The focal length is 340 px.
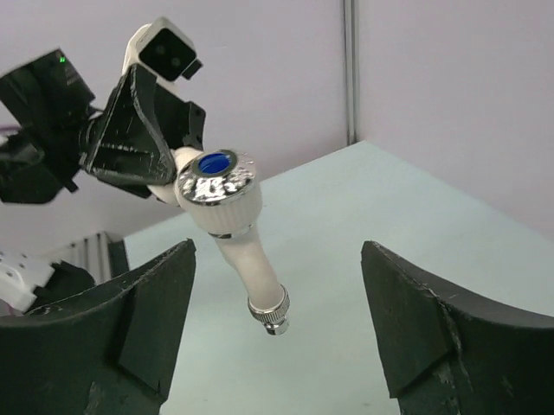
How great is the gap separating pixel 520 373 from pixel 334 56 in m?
0.925

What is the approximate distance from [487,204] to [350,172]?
0.315m

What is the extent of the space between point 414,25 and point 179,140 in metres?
0.603

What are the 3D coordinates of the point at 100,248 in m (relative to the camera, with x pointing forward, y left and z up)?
(0.769, 0.412, -0.089)

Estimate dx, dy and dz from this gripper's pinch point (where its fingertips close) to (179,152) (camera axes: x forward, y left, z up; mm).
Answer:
(99, 73, 59)

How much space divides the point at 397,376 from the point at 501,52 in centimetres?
62.9

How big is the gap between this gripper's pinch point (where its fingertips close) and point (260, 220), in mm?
616

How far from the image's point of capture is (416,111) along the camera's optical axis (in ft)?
2.508

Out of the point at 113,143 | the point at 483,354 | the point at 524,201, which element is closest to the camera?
the point at 483,354

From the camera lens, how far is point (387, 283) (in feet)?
0.377

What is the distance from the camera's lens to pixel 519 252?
579mm

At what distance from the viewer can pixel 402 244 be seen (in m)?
0.639

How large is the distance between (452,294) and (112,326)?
0.084 metres

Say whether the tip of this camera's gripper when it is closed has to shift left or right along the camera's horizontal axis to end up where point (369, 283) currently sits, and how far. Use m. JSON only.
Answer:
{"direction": "right", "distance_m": 0.037}

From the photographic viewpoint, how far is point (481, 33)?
1.849ft

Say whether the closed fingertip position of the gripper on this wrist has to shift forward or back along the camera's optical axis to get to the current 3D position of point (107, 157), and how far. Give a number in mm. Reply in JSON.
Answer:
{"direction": "forward", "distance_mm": 113}

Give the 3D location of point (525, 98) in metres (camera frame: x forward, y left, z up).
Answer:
(0.541, -0.396, 0.181)

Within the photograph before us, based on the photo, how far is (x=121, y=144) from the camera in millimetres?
265

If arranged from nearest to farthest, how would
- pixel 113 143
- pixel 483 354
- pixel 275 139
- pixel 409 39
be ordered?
pixel 483 354 → pixel 113 143 → pixel 409 39 → pixel 275 139

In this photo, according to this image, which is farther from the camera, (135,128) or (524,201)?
(524,201)

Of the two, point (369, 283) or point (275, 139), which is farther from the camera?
point (275, 139)

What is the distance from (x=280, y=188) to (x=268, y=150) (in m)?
0.131

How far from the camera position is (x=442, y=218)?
0.678 m

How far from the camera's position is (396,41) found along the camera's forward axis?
0.733 metres

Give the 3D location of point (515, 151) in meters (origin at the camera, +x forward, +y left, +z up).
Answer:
(0.592, -0.415, 0.103)

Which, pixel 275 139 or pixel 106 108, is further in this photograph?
pixel 275 139

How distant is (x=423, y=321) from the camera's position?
86mm
